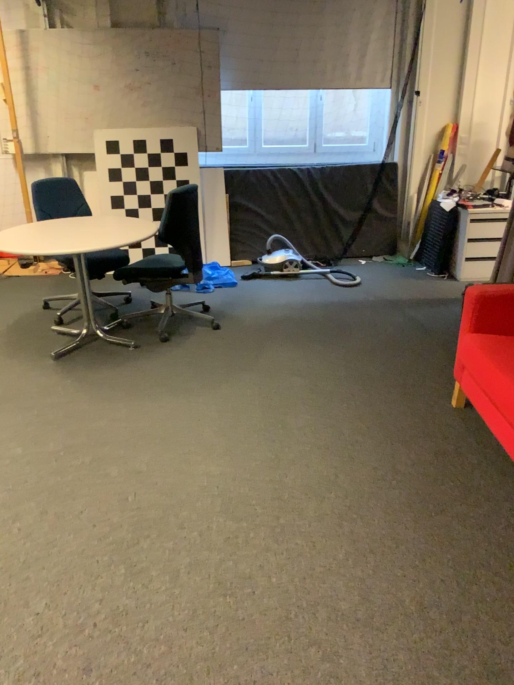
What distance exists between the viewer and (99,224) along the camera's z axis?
3746 millimetres

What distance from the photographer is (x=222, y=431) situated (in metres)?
2.74

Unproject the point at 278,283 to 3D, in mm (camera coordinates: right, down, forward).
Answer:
(192, -439, 4863)

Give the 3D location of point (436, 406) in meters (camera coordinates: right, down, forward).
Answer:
(0.93, 0.37, 2.92)

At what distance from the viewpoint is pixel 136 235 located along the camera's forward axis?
3.53 m

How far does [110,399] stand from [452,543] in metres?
1.84

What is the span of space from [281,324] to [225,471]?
1743mm

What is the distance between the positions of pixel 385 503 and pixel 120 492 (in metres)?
1.06

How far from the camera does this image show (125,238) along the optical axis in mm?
3521

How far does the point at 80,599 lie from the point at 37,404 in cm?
141

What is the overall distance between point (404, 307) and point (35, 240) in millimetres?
2628

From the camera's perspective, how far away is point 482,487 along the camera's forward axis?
91.0 inches

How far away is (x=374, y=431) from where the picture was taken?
8.93 ft

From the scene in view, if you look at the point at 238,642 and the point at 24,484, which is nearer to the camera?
the point at 238,642

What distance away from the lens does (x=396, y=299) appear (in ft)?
14.7

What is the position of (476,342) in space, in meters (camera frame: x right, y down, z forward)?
(1.00, 0.03, 2.57)

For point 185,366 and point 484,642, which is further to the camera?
point 185,366

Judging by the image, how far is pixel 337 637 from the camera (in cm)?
168

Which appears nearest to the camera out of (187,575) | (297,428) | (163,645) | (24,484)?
(163,645)

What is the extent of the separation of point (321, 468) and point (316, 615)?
768 mm

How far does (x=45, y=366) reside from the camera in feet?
11.2

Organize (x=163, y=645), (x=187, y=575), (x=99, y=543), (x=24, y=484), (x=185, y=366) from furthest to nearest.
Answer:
(x=185, y=366)
(x=24, y=484)
(x=99, y=543)
(x=187, y=575)
(x=163, y=645)

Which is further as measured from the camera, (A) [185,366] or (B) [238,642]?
(A) [185,366]
